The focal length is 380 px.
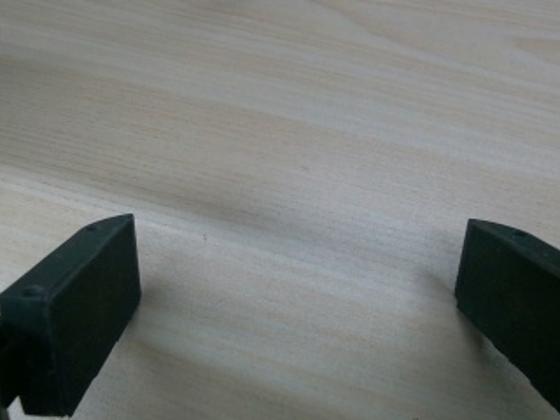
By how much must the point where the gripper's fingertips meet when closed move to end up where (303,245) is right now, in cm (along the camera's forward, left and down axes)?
(4.0, -0.6, 0.8)

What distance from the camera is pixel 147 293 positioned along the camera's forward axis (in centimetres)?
14.1

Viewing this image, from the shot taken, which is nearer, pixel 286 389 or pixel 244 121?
pixel 286 389

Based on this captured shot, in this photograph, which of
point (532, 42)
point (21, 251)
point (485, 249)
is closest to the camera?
point (485, 249)

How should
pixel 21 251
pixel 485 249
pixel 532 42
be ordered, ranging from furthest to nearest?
1. pixel 532 42
2. pixel 21 251
3. pixel 485 249

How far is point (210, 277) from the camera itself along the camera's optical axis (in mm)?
145

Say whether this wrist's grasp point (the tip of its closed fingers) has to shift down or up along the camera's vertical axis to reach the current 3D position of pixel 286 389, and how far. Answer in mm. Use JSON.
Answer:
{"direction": "down", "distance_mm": 54}

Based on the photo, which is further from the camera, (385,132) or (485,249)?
(385,132)

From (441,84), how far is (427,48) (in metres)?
0.03

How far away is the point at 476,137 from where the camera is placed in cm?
18.4

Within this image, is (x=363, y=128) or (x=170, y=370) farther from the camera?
(x=363, y=128)

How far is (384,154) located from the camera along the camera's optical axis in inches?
6.93

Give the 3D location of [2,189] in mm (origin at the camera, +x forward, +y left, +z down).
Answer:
(159, 121, -9)

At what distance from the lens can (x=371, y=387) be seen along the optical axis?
0.423 ft

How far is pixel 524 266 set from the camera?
86 mm

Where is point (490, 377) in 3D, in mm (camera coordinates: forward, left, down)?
(132, -72, 57)

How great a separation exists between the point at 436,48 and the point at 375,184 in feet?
0.34

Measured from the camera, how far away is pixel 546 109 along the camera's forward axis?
19.4 cm

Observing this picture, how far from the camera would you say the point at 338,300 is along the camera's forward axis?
5.62 inches

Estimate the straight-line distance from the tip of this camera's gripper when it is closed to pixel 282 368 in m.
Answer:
0.05

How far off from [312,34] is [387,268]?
0.461ft

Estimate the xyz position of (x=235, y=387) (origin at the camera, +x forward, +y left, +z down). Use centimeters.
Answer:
(12.7, 1.5, 6.0)

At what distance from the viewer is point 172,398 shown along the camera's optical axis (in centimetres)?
12.4

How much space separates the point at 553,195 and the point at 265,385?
0.15m

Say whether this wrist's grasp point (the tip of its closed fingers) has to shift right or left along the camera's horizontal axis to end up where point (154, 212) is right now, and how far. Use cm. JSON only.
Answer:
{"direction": "left", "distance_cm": 5.6}

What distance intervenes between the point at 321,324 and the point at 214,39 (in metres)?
0.16
